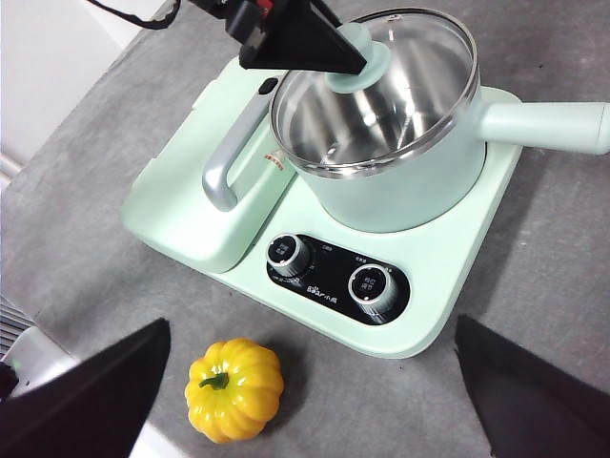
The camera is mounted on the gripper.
(1) Could a parallel gripper set to 40 mm close around the pumpkin? Return a boolean.
Solution: false
(2) In three-dimensional space, how far apart are the pumpkin @ [235, 389] and the steamer @ [401, 182] (millimeters)?
Solution: Looks like 205 mm.
